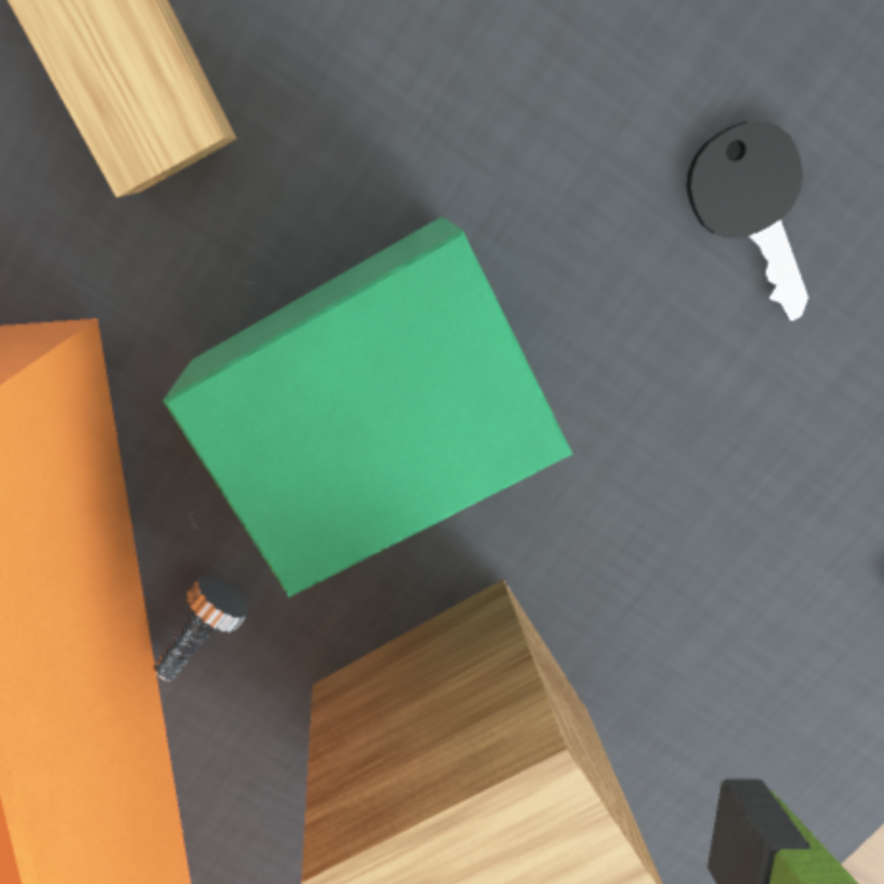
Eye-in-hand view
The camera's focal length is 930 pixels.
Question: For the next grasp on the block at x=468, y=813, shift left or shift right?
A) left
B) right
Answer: B

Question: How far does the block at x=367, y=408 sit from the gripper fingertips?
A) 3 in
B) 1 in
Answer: A

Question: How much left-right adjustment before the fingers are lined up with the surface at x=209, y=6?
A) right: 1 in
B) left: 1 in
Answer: B

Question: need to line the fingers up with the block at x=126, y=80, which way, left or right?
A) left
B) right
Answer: A

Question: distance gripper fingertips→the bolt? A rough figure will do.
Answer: 3 in

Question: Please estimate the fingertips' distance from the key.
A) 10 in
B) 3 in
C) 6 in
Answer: C

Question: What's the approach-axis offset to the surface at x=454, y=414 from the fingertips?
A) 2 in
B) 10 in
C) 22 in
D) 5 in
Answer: A

